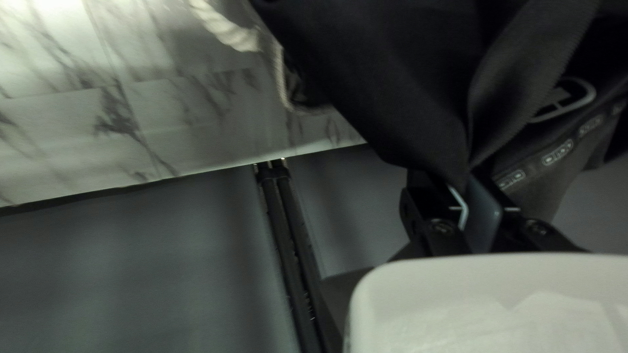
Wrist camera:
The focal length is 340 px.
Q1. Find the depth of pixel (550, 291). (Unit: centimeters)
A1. 7.1 cm

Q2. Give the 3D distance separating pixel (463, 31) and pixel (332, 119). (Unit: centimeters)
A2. 35.4 cm

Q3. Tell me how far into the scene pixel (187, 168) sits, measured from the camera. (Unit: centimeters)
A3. 47.6 cm

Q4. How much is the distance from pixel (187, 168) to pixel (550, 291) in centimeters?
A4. 45.9 cm

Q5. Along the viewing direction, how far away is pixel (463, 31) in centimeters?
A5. 12.7 cm

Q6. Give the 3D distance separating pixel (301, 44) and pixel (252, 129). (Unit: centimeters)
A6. 33.6 cm

